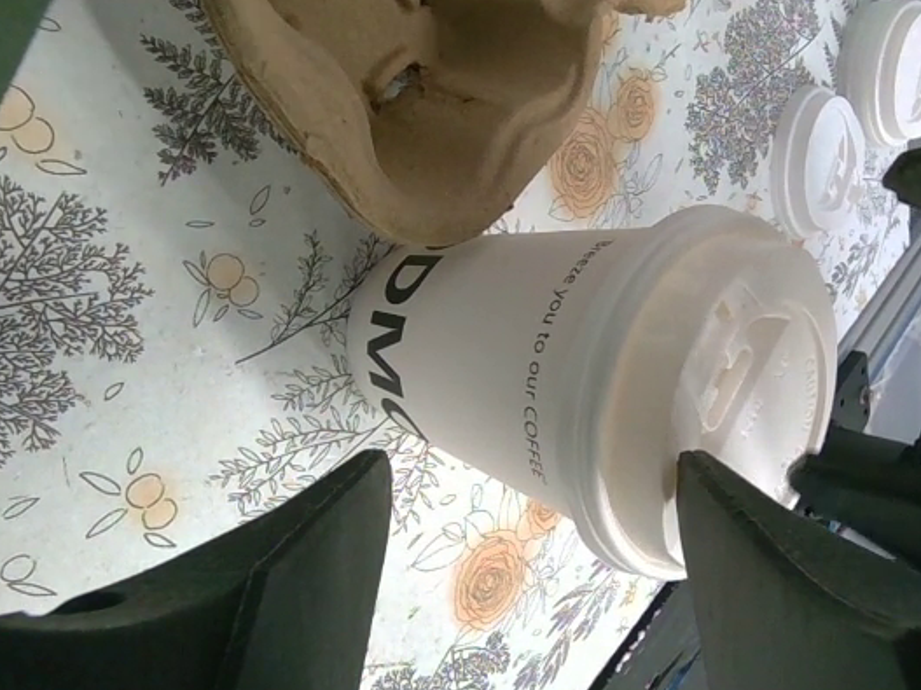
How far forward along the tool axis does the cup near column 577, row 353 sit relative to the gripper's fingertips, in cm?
1.9 cm
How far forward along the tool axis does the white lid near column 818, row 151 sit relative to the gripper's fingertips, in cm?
28.9 cm
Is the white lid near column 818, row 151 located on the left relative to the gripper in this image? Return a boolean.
false
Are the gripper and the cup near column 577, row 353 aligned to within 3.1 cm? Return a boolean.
true
